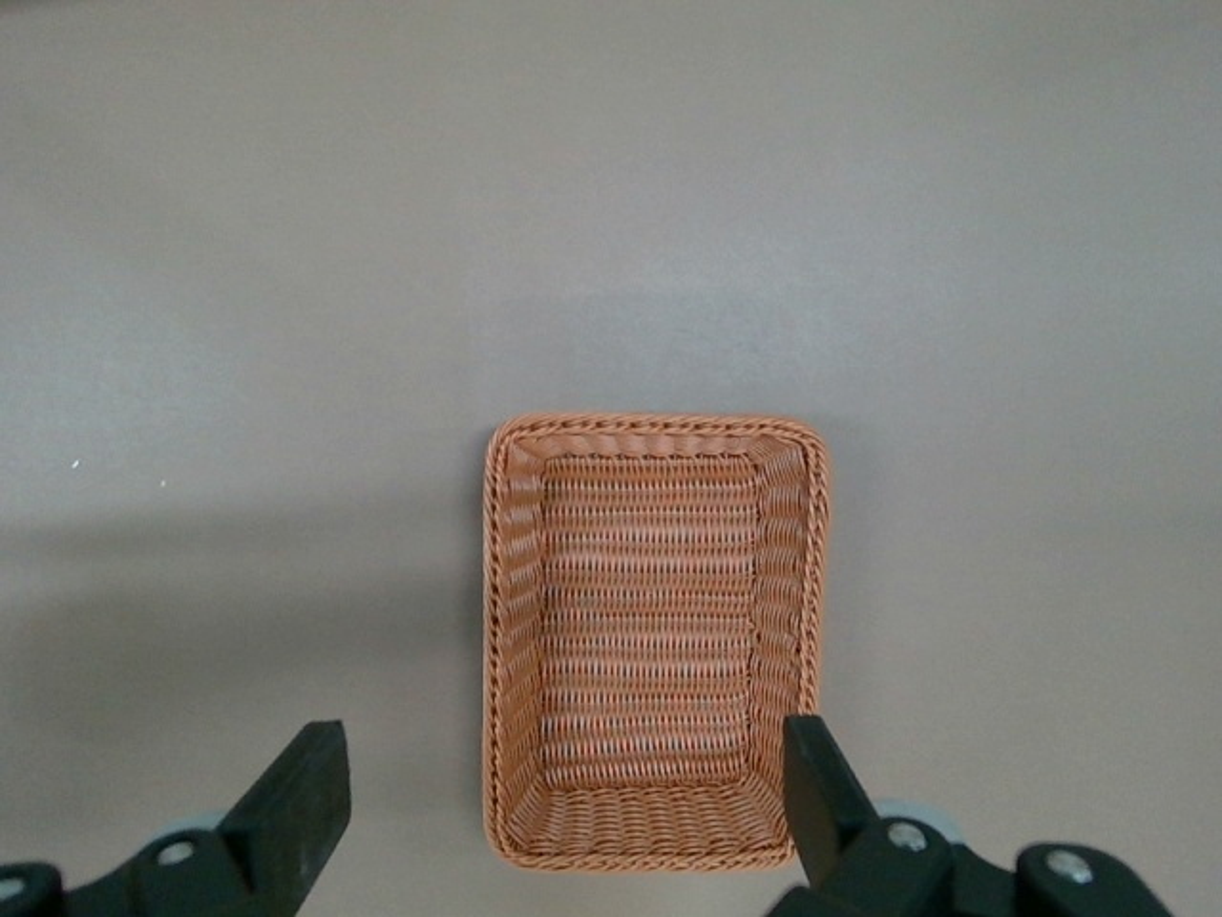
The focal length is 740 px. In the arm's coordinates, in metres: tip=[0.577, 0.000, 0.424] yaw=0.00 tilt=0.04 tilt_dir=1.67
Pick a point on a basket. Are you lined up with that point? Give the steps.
Basket: at (650, 631)
Where the gripper would land: (599, 500)
Offset right in the picture ≈ 0.038 m
Offset up in the picture ≈ -0.104 m
Picture right, in the arm's axes = (cos(yaw), sin(yaw)) = (cos(0.00), sin(0.00)) = (1.000, 0.000)
Picture up, in the arm's axes = (-sin(yaw), cos(yaw)) = (0.000, 1.000)
Move = offset right * picture right + offset up * picture up = 0.038 * (1.000, 0.000) + (-0.104) * (0.000, 1.000) = (0.038, -0.104) m
Goal = tip + move = (0.577, 0.000) + (0.038, -0.104) = (0.615, -0.104) m
Distance to move = sqrt(0.038^2 + (-0.104)^2) = 0.111 m
Lined up (within 0.02 m)? 0.111 >= 0.02, so no
